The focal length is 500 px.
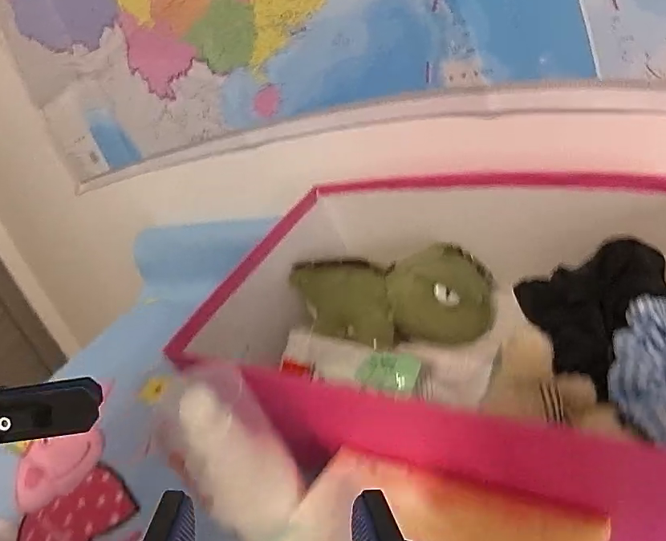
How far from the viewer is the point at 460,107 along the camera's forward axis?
324 millimetres

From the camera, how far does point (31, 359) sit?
1.325m

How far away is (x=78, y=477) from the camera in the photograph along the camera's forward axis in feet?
1.080

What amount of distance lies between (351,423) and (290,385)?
3.0 centimetres

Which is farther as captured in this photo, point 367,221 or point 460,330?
point 367,221

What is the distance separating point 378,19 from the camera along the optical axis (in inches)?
12.46

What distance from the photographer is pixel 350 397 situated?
0.186 meters

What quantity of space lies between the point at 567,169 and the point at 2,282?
148.4cm

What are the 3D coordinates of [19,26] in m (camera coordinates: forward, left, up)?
(0.576, 0.444, 0.402)

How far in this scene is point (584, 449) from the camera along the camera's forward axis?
0.435ft

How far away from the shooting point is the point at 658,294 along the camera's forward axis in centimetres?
22.7

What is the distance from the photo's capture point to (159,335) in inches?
19.31

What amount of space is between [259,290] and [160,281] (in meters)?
0.347

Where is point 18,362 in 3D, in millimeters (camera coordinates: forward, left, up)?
(1284, 959, -244)

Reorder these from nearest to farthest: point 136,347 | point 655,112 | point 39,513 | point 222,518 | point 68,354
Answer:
point 222,518 → point 655,112 → point 39,513 → point 136,347 → point 68,354

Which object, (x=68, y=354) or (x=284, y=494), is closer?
(x=284, y=494)

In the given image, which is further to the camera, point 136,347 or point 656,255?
point 136,347

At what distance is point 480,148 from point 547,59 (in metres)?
0.087

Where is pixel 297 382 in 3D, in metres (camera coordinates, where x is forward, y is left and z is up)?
(0.199, 0.014, -0.046)

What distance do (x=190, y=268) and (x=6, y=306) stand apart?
106.1cm

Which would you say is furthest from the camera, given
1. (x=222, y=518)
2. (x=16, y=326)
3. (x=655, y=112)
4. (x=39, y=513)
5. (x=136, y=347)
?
(x=16, y=326)

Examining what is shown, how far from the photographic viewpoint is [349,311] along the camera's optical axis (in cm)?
31.0

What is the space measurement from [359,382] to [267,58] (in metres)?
0.280
